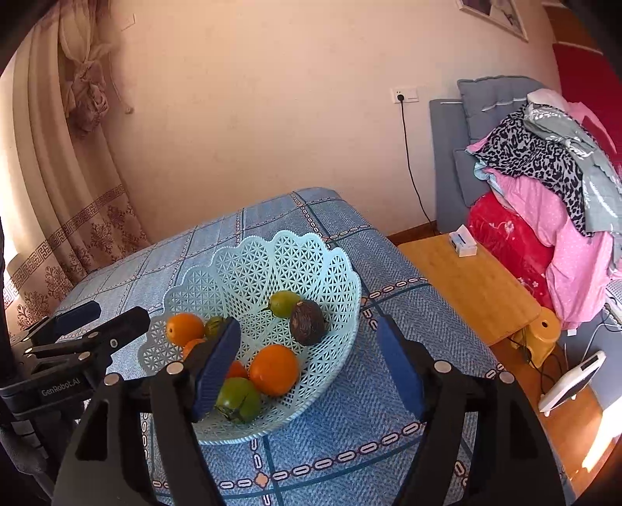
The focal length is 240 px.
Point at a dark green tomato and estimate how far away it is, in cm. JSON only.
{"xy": [238, 401], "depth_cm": 13.0}
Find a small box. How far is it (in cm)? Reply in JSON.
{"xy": [461, 239], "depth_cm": 87.2}
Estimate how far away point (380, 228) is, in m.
1.414
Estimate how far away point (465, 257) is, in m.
0.849
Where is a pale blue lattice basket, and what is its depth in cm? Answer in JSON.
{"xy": [236, 285], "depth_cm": 27.3}
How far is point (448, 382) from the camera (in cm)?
6.2
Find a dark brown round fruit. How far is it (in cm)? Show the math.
Location: (307, 325)
Edge pixels: (307, 299), (307, 345)
Size in pixels = 345 - 299 = 46 px
Actual size: about 3.8 cm
Depth = focal length * actual size / size in pixels = 240 * 3.8 / 46 = 19.8 cm
